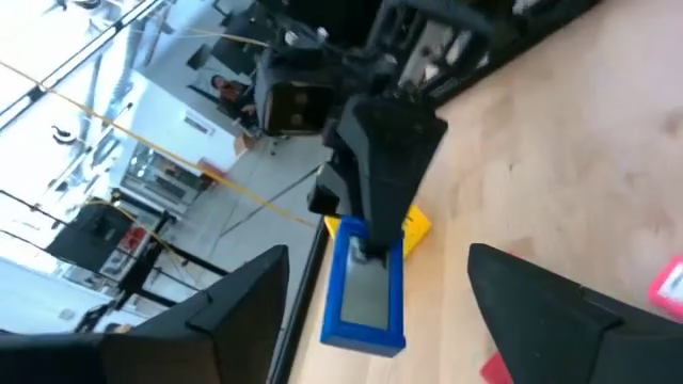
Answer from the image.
Input: depth of the surface at (x=411, y=17)
[m]
Output: Its depth is about 0.16 m.
Input: depth of the surface at (x=133, y=154)
[m]
Output: Its depth is about 4.82 m.
Input: depth of the surface at (x=94, y=25)
[m]
Output: Its depth is about 4.29 m.
Input: depth of the surface at (x=227, y=253)
[m]
Output: Its depth is about 4.42 m.
Input: depth of the surface at (x=78, y=257)
[m]
Output: Its depth is about 2.39 m.
Input: depth of the surface at (x=256, y=41)
[m]
Output: Its depth is about 4.45 m.
Input: how far away is the surface at (x=227, y=253) from the surface at (x=411, y=17)
[m]
Output: About 4.60 m apart.
Input: What's the distance to the surface at (x=111, y=271) from the camera position, in m?
Output: That's 2.49 m.
